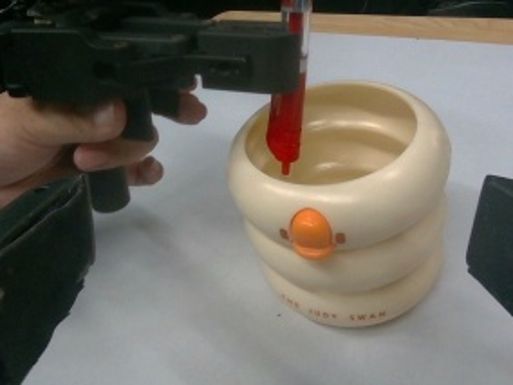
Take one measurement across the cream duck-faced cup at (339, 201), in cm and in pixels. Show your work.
Actual size: about 12.5 cm
Edge pixels: (339, 82), (339, 326)
Apparent size = 326 - 82 = 244 px
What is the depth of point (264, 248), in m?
0.191
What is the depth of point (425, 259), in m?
0.183
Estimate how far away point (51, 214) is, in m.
0.071
